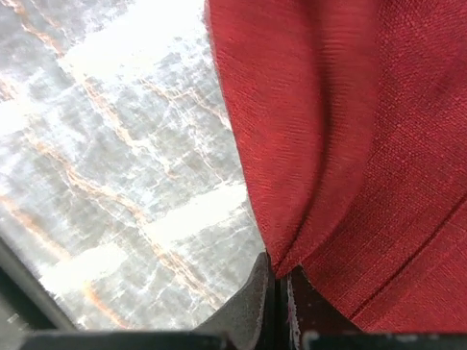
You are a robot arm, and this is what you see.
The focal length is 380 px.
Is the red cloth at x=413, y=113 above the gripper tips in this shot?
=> Yes.
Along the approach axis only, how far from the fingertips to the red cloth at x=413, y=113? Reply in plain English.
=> It's 3.1 centimeters.
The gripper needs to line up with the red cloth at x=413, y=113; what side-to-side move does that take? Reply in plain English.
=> Roughly 4.8 centimeters right.
